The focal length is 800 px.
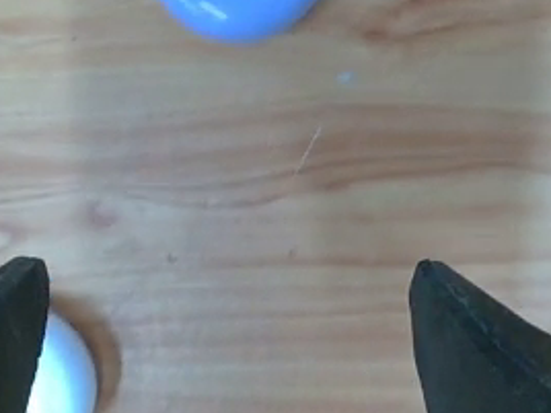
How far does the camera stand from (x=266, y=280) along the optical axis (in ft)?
0.76

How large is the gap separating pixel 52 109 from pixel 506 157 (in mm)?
132

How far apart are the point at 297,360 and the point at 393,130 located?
0.07 m

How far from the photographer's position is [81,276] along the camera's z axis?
9.59 inches

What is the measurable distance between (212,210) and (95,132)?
4.2 centimetres

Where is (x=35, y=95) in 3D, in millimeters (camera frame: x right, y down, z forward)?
(-72, -33, 238)

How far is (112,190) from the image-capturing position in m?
0.24

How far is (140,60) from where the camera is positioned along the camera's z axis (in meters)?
0.23

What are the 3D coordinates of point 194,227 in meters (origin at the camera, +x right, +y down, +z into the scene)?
(-0.024, 0.006, 0.235)

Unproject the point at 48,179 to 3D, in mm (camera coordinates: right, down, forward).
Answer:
(-69, -8, 241)

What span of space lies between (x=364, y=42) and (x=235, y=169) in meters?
0.05

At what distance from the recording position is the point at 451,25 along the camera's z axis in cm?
21.3

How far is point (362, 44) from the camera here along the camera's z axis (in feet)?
0.71

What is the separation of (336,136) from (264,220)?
0.03 meters

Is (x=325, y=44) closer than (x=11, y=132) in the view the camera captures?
Yes

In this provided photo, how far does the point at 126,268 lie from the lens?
0.789 ft

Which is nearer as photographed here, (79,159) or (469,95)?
(469,95)

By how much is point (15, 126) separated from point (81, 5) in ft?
0.14

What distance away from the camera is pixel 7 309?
0.13 metres

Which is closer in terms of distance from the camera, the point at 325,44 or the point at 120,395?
the point at 325,44

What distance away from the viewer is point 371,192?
0.22 metres
